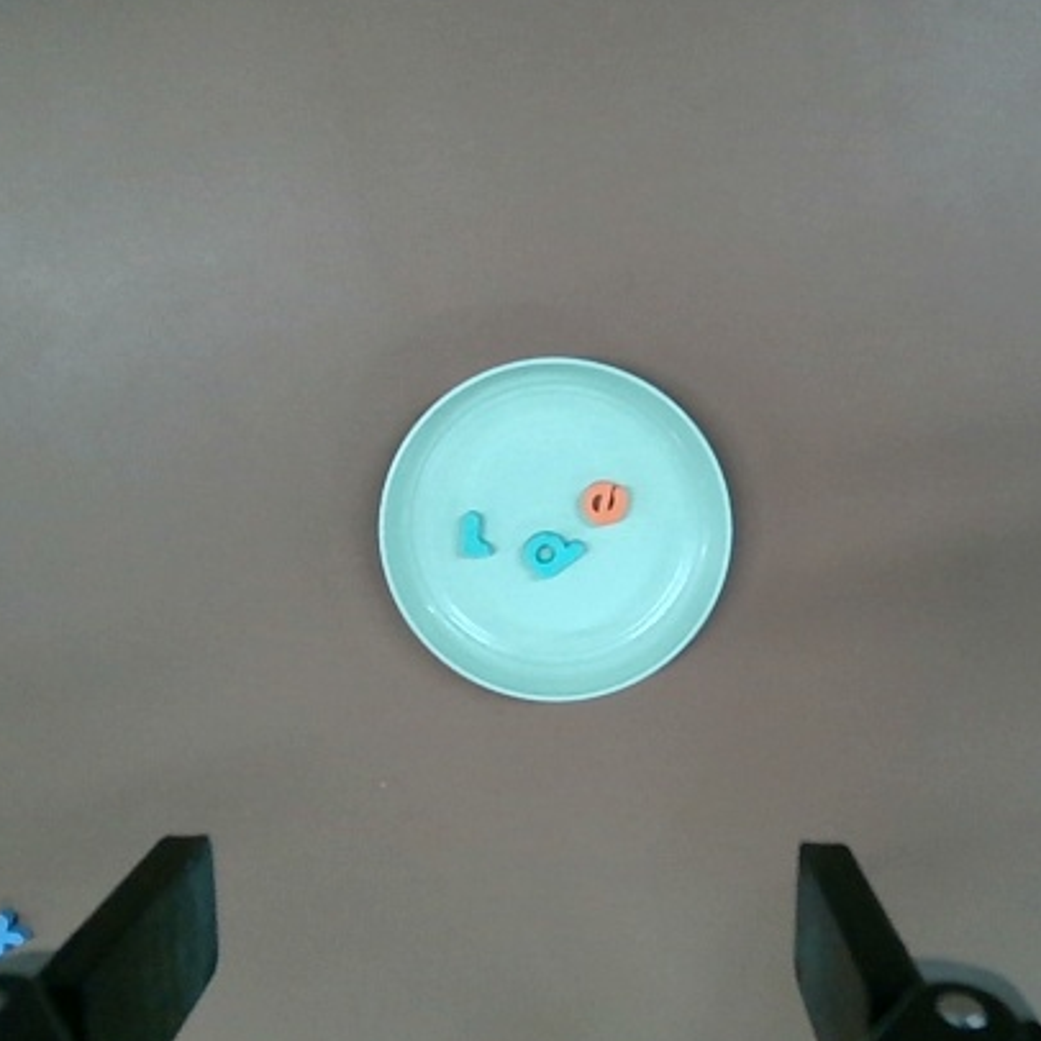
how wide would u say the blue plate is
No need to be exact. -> 20 cm.
